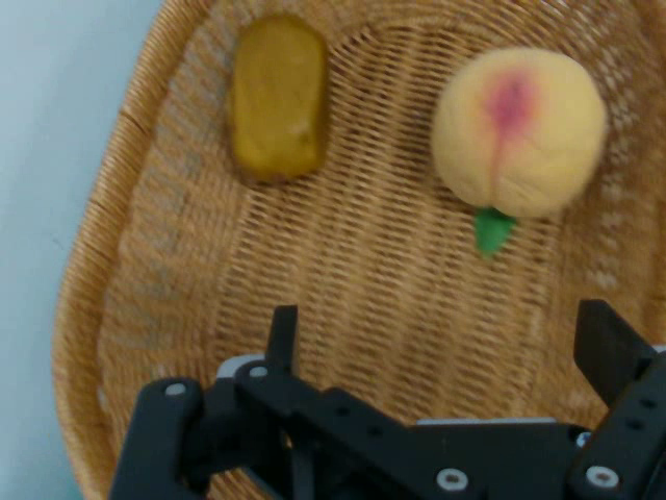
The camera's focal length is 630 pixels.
What is the depth value of pixel (465,223)? Round it.
13in, roughly.
What is the Euclidean distance between pixel (159,395) and pixel (287,414)? Round it.
I'd say 1in.
Pixel (159,395) is how far from the camera? Round it.
Close to 5in.
Is pixel (434,202) nearer than 27in to the camera or not? (Y/N)
Y
how far pixel (405,151) from pixel (137,178)
Round it.
6in
Between pixel (137,178) and pixel (287,414), which is nearer the lens?
It's pixel (287,414).
How far does the camera sit from pixel (405,151)? Round it.
Roughly 14in.
Along the viewing direction, how far away is pixel (553,428)? Round it.
About 4in from the camera.
